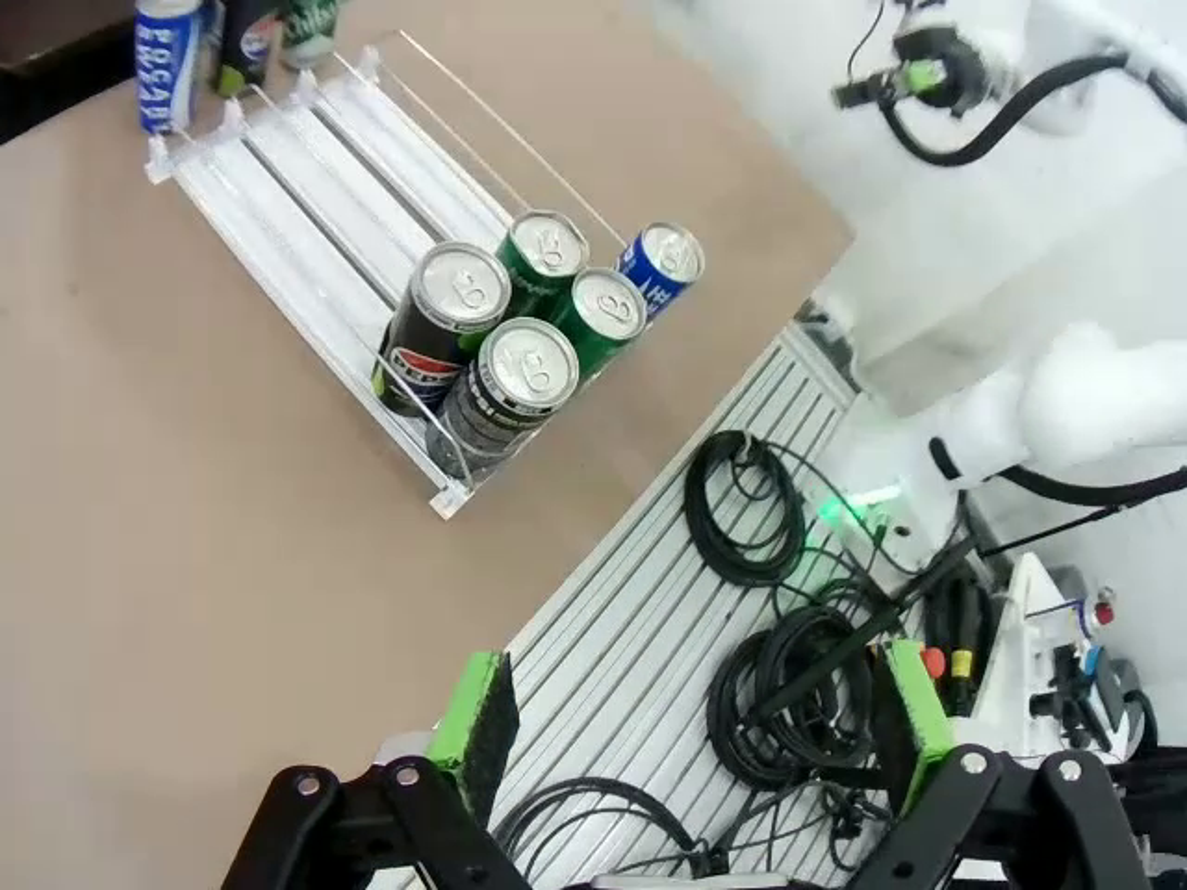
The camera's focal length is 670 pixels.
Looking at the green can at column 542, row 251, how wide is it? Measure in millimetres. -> 49
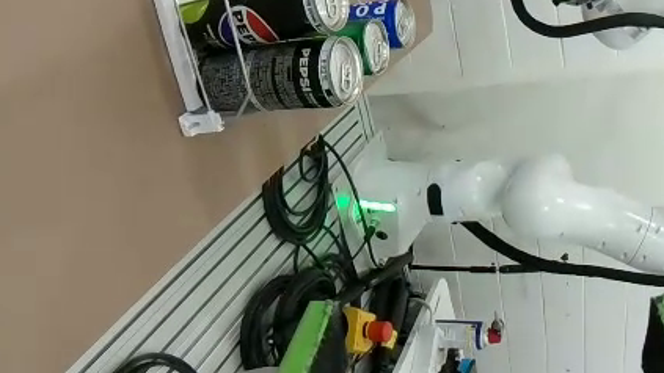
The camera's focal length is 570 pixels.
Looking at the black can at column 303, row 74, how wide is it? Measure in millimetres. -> 51
